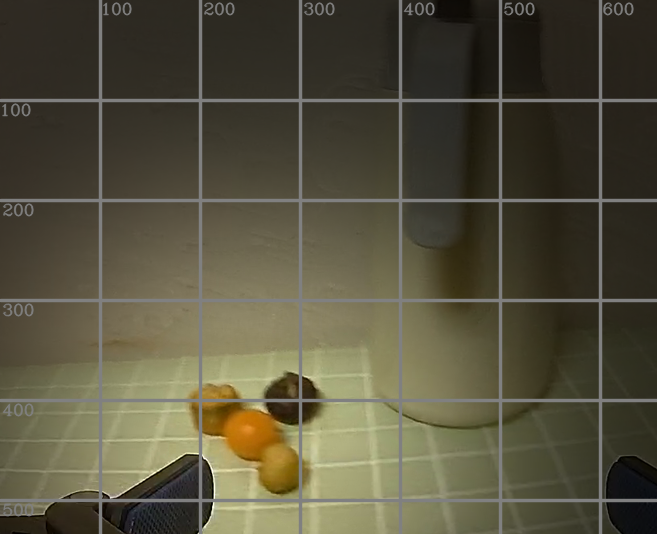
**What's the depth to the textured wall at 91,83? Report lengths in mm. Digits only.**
435

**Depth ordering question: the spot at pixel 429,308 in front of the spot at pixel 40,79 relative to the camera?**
Yes.

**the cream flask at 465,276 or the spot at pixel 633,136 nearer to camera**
cream flask at 465,276

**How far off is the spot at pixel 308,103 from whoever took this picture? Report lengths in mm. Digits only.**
441

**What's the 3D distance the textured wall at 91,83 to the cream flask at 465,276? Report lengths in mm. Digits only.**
320

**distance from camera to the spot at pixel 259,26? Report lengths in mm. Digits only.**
420

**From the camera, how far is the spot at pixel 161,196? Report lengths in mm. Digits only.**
468

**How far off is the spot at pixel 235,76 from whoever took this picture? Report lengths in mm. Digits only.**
434

